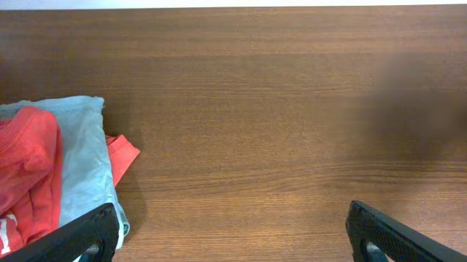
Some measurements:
lateral gap to the red shirt seen at (25, 175) = Left by 241 millimeters
axial distance tip to the red shirt seen at (25, 175) = 150 millimeters
